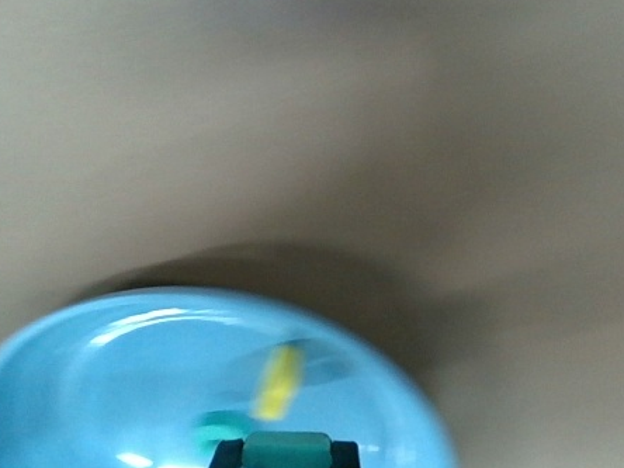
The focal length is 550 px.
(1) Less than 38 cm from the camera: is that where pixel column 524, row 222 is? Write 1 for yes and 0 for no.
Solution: 1
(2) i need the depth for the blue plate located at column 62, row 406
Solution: 23.2 cm.
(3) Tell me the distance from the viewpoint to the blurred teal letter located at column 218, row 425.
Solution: 22.7 cm.
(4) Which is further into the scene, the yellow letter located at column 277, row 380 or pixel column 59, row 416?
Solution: Pixel column 59, row 416.
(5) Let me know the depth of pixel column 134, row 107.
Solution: 17.5 cm.
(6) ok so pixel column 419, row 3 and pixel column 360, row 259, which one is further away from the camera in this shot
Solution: Pixel column 360, row 259.
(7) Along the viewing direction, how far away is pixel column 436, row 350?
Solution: 21.0 cm.
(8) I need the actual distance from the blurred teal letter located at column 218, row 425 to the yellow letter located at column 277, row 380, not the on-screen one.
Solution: 4.5 cm.
